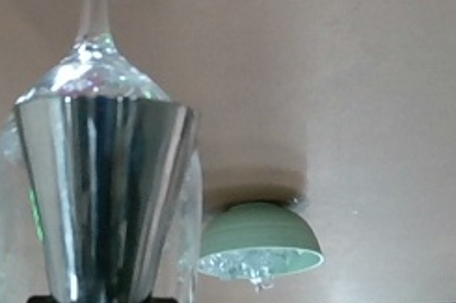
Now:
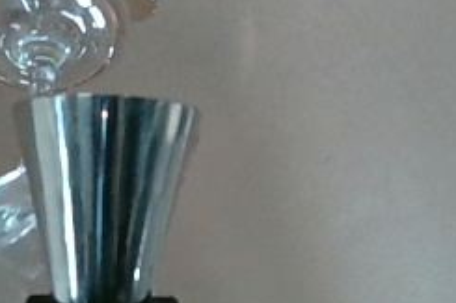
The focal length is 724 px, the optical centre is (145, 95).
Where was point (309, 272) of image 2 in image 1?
[285, 105]
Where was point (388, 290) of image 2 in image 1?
[348, 125]
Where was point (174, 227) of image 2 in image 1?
[175, 59]
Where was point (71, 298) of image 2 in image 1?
moved
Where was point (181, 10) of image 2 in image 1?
out of view
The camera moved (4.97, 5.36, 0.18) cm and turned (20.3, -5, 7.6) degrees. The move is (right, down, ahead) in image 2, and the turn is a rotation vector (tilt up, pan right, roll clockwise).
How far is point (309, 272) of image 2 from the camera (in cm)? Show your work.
Match in image 1: (285, 105)
Lens distortion: small
With the camera's turn undone = (285, 105) rotated by (-20.3, 5, -7.6) degrees = (382, 351)
Shift in y = 351 - 272 = 79 px
Pixels from centre = 351 - 95 = 256 px
Depth = (focal length * move down - pixels from centre * move ahead) / shift = (724 * 5.36 - 256 * 0.18) / 79 = (3880.64 - 46.08) / 79 = 3834.56 / 79 = 48.5 cm
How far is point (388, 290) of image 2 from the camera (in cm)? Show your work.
Match in image 1: (348, 125)
Lens distortion: small
With the camera's turn undone = (348, 125) rotated by (-20.3, 5, -7.6) degrees = (458, 366)
Shift in y = 366 - 290 = 76 px
Pixels from centre = 366 - 95 = 271 px
Depth = (focal length * move down - pixels from centre * move ahead) / shift = (724 * 5.36 - 271 * 0.18) / 76 = (3880.64 - 48.78) / 76 = 3831.86 / 76 = 50.4 cm
